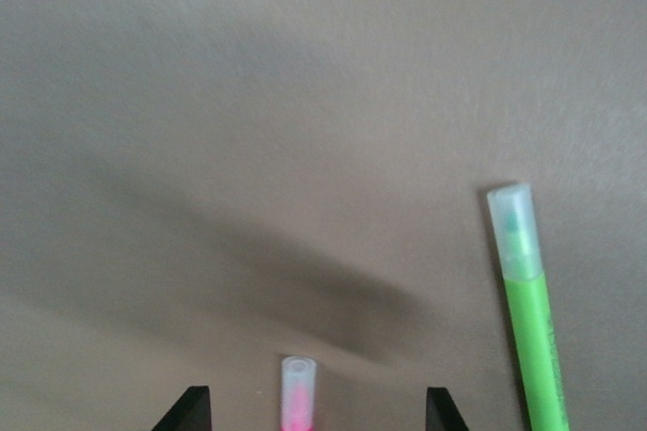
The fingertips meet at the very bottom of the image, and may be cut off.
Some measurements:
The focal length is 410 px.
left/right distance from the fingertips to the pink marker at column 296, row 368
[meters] Left by 0.012 meters
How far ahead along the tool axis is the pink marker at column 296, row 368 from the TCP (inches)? 1.3 inches
